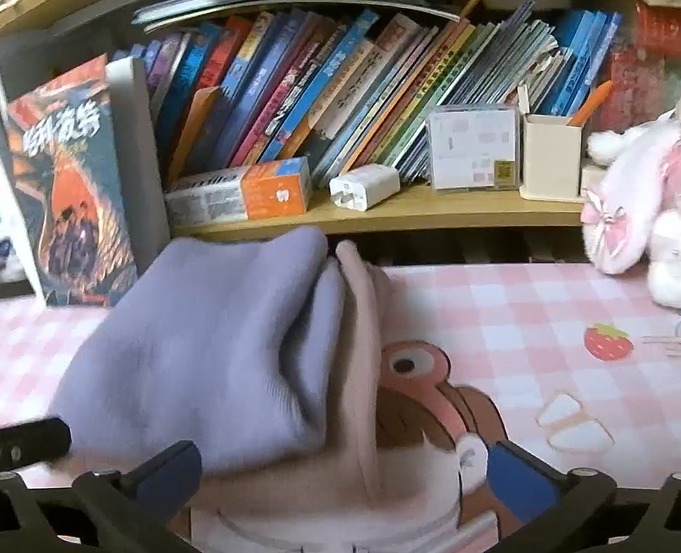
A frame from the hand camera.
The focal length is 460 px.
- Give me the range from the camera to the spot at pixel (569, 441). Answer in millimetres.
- That's 217 millimetres.
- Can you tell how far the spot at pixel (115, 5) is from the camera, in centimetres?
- The camera is 41.2 centimetres from the spot at pixel (115, 5).
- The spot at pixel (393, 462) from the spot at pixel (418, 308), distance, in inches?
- approx 5.5 inches
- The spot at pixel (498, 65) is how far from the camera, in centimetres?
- Its depth is about 37.8 centimetres.
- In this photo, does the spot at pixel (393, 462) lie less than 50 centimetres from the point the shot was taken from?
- yes
